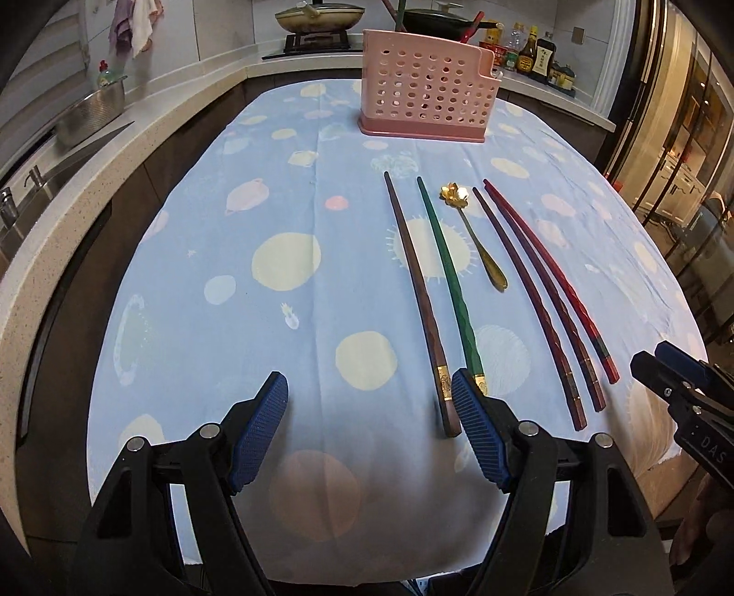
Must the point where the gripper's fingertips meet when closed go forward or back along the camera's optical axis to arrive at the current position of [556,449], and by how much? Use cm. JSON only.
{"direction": "back", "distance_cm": 7.0}

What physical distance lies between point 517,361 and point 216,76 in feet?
2.72

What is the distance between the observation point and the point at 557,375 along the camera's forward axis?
15.1 cm

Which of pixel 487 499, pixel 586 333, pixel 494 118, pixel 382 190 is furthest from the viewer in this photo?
pixel 494 118

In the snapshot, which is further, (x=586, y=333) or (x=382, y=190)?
(x=382, y=190)

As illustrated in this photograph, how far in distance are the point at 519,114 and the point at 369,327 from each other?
2.096ft

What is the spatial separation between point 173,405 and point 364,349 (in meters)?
0.12

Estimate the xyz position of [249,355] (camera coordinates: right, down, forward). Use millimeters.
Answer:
(-68, 34, 152)

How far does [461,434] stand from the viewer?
0.13 m

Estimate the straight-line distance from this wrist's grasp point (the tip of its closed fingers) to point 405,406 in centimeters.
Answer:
3.2

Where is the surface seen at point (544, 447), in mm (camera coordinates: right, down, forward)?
(52, 44, 62)

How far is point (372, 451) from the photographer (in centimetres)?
12.6

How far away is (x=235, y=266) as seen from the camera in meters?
0.19

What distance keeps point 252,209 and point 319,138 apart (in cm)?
15.4

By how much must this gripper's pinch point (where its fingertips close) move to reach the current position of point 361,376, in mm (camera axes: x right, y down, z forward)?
(-3, 8, 19)

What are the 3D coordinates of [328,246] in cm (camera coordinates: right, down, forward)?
(-2.8, -3.7, 20.2)

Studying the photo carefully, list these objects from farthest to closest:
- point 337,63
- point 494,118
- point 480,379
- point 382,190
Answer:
point 337,63 → point 494,118 → point 382,190 → point 480,379

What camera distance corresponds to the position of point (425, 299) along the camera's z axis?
0.18m

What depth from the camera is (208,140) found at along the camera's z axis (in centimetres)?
46.3

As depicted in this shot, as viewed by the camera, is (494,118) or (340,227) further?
(494,118)

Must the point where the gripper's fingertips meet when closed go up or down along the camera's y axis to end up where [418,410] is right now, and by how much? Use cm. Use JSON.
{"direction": "down", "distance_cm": 2.5}

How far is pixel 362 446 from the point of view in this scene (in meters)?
0.13

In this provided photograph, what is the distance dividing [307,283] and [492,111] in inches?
22.17

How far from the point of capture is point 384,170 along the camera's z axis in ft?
0.88

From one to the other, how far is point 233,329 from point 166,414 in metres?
0.07

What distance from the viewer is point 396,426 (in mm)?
134

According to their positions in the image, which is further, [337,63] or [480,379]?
[337,63]
